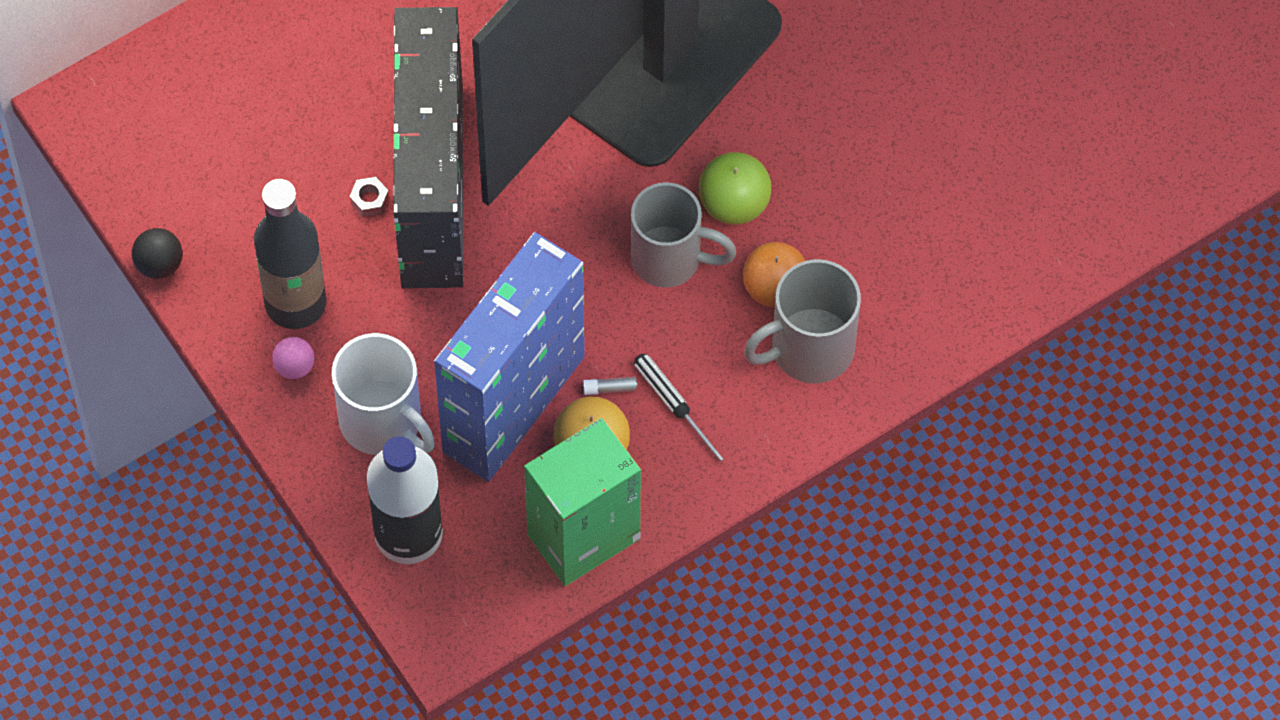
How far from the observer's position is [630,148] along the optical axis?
14.552 ft

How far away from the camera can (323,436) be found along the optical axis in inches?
170.04

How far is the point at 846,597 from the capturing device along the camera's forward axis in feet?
17.287

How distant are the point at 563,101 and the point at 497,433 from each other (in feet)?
1.101

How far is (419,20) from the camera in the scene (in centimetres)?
431.6

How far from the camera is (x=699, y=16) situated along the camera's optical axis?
449.6 cm

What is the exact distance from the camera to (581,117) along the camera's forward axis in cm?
444.9

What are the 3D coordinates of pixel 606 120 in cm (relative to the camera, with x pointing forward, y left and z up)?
(444.8, 3.3, 23.4)

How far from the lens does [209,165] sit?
14.558ft

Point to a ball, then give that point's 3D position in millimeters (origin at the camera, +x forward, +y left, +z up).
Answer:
[157, 253], at (4346, 461, 102)

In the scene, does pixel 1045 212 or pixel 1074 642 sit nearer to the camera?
pixel 1045 212

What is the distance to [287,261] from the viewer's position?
4.234 m

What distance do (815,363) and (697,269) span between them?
6.68 inches

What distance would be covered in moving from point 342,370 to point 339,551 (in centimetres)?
17.0

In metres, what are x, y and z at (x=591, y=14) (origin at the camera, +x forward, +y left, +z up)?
(4.246, 0.045, 0.322)

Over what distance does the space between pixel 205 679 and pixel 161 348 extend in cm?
39.3

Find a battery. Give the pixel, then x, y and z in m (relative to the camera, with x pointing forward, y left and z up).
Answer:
(610, 385), at (4.327, 0.028, -0.024)

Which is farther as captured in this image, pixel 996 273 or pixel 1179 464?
pixel 1179 464

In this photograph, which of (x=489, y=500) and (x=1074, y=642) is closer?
(x=489, y=500)
